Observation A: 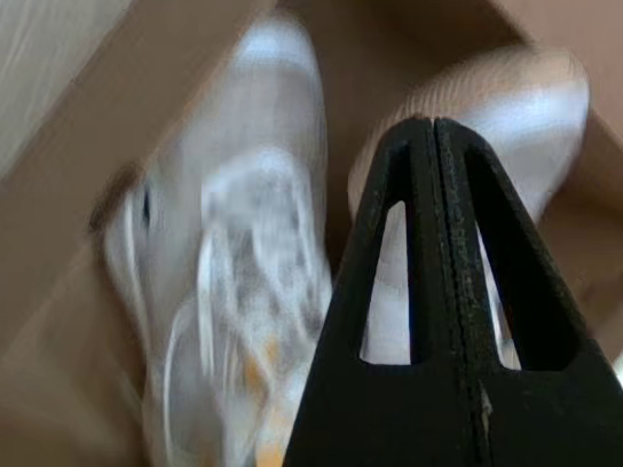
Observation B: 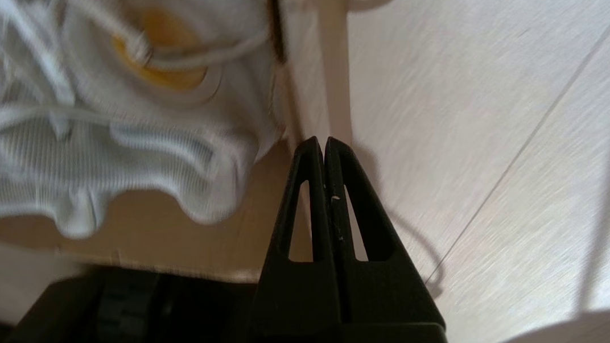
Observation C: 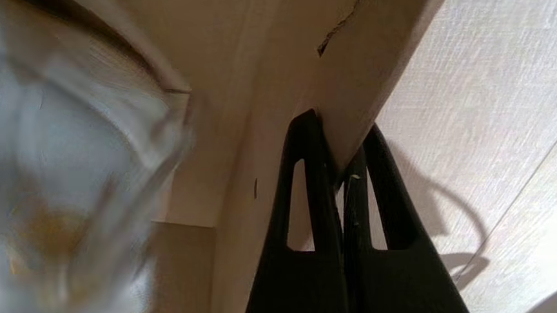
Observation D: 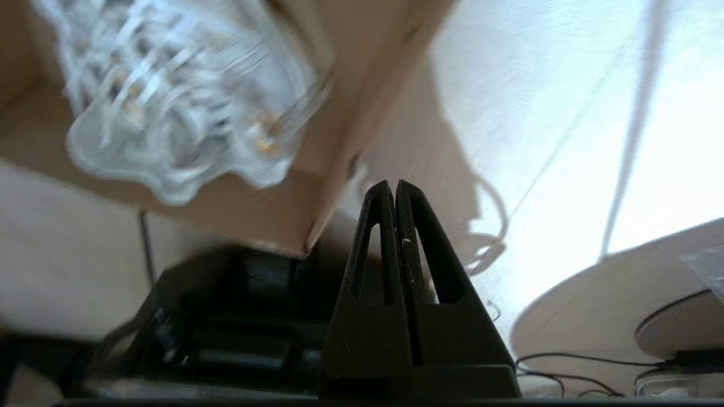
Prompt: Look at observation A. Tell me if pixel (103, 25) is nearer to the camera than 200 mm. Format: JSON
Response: {"answer": false}

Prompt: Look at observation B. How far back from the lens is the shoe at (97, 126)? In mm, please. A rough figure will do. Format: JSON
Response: {"answer_mm": 170}

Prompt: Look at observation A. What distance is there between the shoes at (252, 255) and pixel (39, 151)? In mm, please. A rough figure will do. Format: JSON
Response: {"answer_mm": 109}

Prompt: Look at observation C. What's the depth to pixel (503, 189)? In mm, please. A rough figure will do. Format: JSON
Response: {"answer_mm": 330}

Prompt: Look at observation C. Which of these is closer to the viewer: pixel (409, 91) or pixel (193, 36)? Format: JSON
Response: {"answer": "pixel (193, 36)"}

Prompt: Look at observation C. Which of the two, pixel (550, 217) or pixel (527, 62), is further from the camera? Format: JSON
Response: {"answer": "pixel (550, 217)"}

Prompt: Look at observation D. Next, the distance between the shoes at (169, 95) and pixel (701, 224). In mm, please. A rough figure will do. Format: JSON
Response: {"answer_mm": 625}

